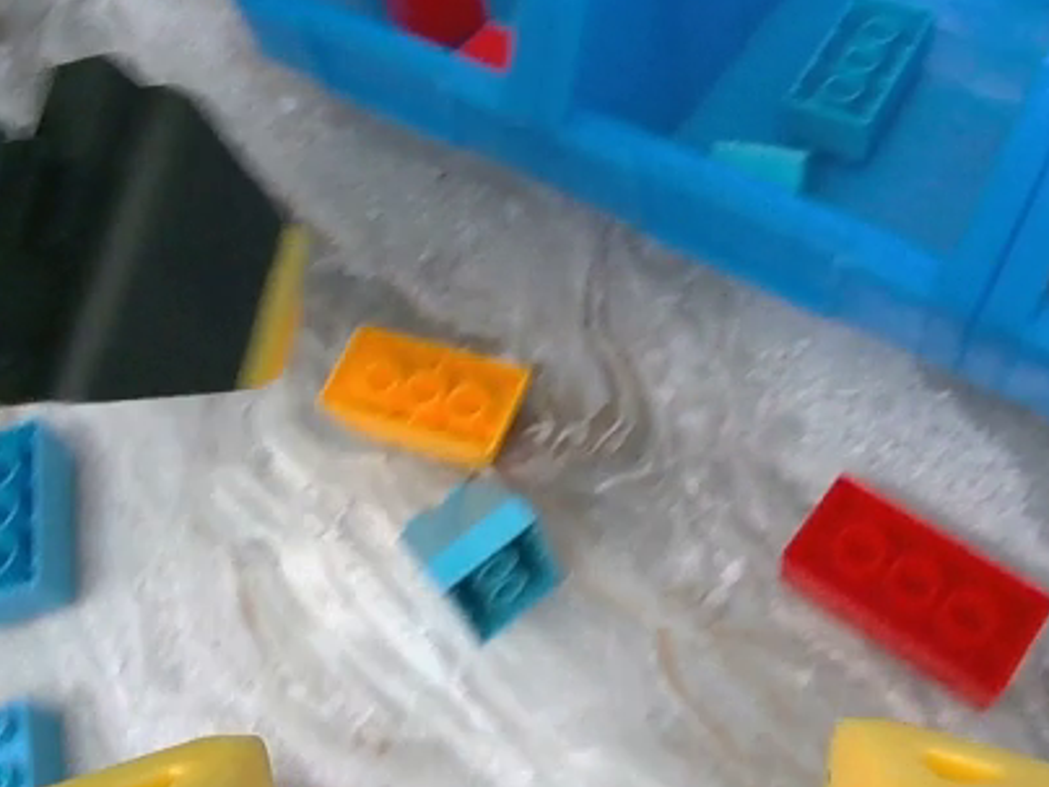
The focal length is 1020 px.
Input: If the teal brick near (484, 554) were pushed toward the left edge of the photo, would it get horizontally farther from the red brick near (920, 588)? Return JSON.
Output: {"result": "yes"}
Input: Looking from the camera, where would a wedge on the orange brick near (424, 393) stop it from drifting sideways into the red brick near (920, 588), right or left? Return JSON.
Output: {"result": "right"}
